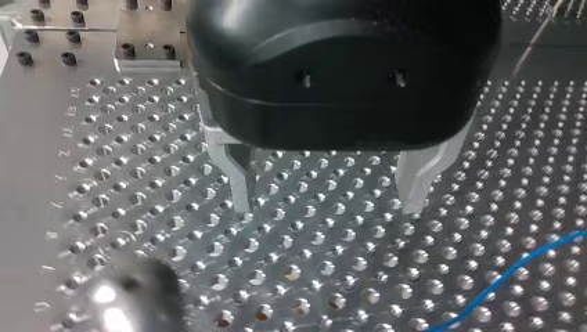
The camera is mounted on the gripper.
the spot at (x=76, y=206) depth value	24 cm
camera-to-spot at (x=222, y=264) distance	23 cm
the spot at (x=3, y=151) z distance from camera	26 cm
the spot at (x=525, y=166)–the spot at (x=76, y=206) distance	31 cm
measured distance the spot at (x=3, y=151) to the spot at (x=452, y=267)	28 cm
